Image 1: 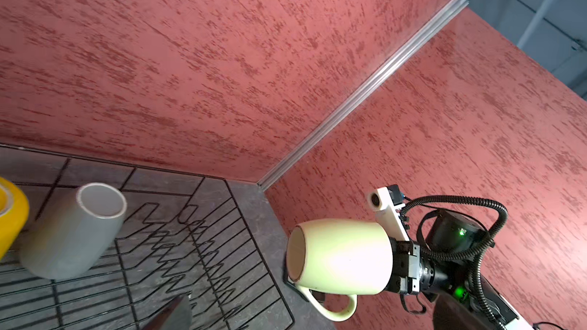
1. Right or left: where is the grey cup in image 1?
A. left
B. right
A
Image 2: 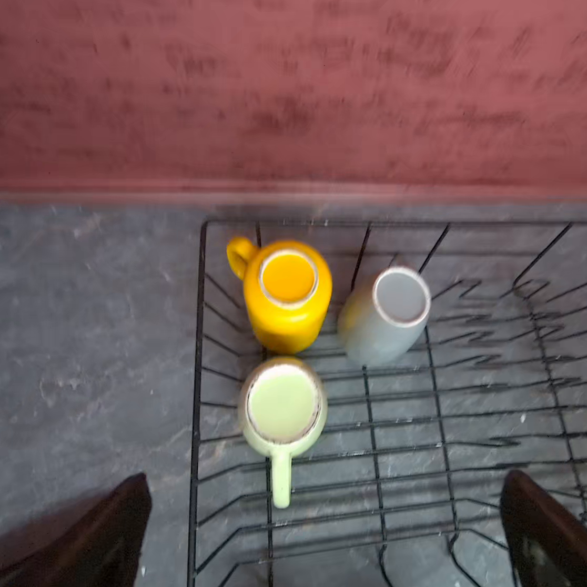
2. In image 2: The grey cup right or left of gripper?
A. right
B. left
A
